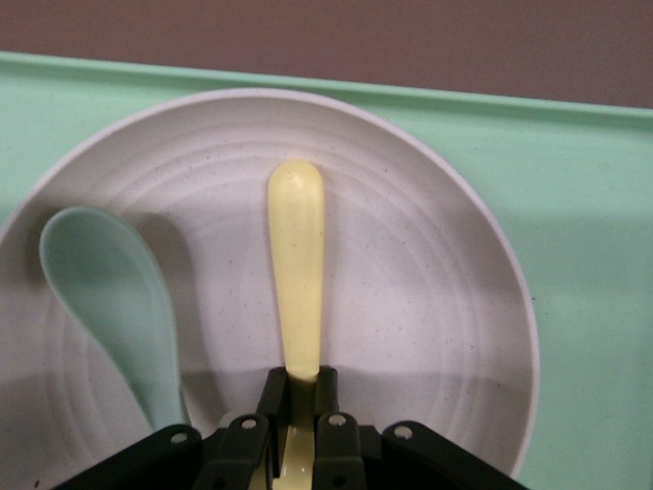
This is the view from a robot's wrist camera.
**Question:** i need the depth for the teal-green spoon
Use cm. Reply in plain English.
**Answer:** The depth of the teal-green spoon is 14.2 cm.

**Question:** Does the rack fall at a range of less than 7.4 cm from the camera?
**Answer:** This image doesn't seem to have a rack in it.

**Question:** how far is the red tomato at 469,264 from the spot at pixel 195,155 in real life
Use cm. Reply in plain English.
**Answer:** I can't see the red tomato here.

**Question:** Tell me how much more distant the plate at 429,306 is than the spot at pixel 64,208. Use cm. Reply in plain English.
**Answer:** In this image, the plate at 429,306 is behind the spot at pixel 64,208 by roughly 2.4 cm.

